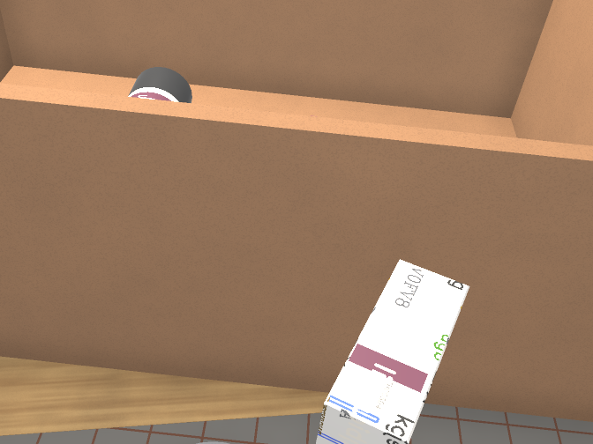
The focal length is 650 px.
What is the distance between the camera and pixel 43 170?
34.3cm

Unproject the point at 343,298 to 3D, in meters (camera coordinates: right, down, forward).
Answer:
(0.029, 0.046, 0.394)

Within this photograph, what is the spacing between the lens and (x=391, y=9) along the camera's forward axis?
67.1 cm

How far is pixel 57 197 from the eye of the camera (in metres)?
0.355

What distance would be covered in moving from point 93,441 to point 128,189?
181mm

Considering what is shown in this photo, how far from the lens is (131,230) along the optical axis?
36.8cm

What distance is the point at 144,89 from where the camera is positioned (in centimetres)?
62.1

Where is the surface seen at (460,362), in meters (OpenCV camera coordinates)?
(0.107, 0.092, 0.428)

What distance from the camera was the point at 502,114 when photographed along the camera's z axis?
0.745 m

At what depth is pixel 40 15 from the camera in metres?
0.701

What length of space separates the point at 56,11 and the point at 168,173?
0.455 metres

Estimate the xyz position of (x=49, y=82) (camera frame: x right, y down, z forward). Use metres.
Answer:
(-0.276, -0.157, 0.726)

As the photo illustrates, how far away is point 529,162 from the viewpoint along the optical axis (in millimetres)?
318

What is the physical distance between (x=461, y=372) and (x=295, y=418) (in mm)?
117

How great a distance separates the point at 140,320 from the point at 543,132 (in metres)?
0.435

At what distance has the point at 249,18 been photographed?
0.688m

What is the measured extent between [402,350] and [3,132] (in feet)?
0.733
